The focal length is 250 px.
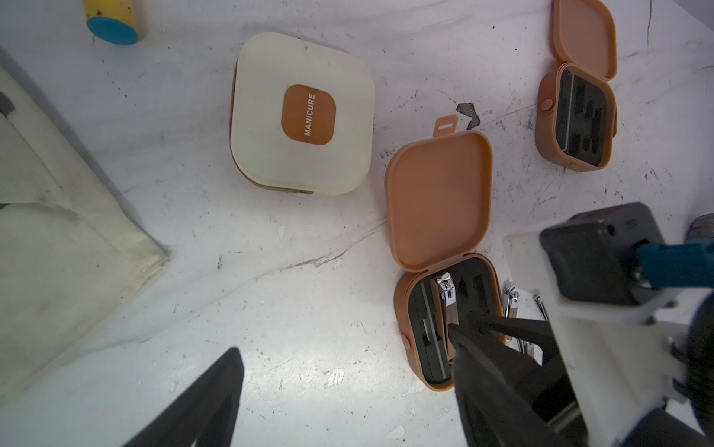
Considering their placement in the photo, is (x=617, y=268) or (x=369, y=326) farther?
(x=369, y=326)

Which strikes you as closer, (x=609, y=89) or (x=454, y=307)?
(x=454, y=307)

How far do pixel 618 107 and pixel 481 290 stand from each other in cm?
34.0

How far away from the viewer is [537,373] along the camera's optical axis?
13.2cm

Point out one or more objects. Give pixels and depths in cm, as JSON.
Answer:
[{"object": "shut cream case", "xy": [301, 116], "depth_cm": 19.0}]

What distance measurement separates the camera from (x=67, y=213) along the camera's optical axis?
0.163m

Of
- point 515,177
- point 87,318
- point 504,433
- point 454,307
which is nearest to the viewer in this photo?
point 504,433

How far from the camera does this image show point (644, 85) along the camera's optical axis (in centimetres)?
37.2

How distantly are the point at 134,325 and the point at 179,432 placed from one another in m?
0.165

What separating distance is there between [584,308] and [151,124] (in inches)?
10.76

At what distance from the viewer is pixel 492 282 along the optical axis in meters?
0.257

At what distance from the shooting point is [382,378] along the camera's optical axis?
0.773ft

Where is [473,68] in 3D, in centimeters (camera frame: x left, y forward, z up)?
(-13.2, 27.4, 15.5)

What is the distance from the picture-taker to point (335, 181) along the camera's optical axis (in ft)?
0.650

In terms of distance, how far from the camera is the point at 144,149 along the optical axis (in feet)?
0.601

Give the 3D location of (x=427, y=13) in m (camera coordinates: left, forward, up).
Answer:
(-0.077, 0.258, 0.199)

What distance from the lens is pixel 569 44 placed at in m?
0.306

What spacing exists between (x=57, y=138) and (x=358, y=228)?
216 mm
